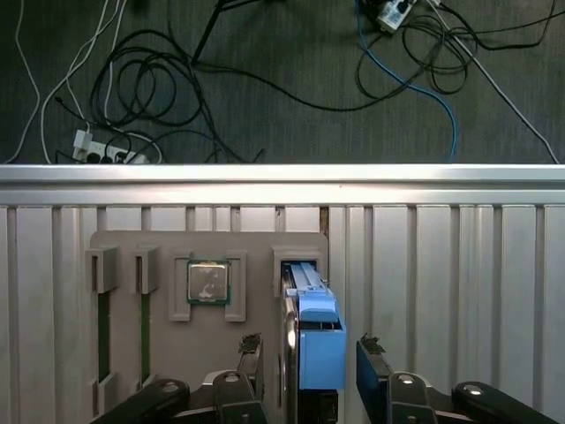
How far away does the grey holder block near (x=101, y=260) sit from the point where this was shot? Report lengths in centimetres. 27.9 centimetres
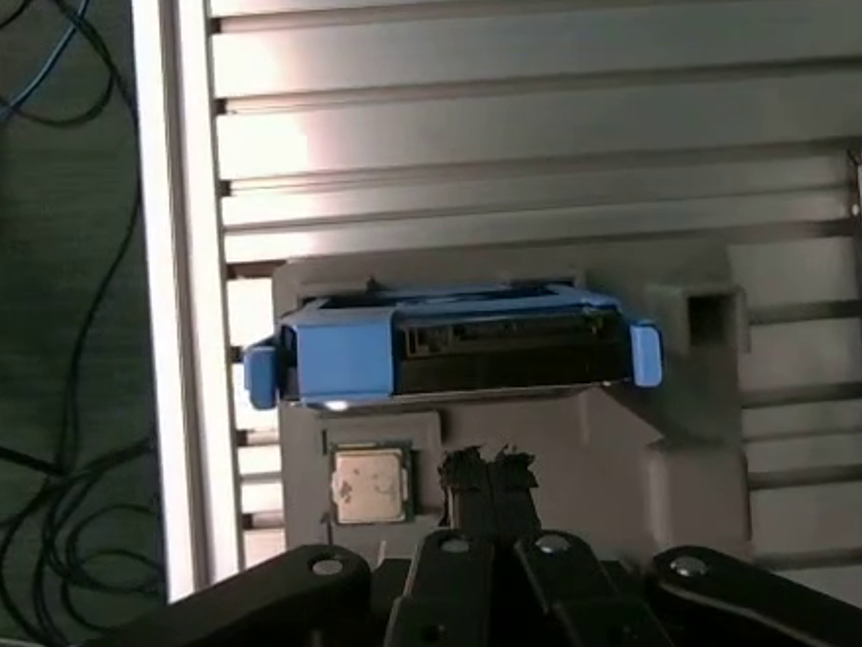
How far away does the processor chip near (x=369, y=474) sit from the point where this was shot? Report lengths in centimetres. 34.9 centimetres
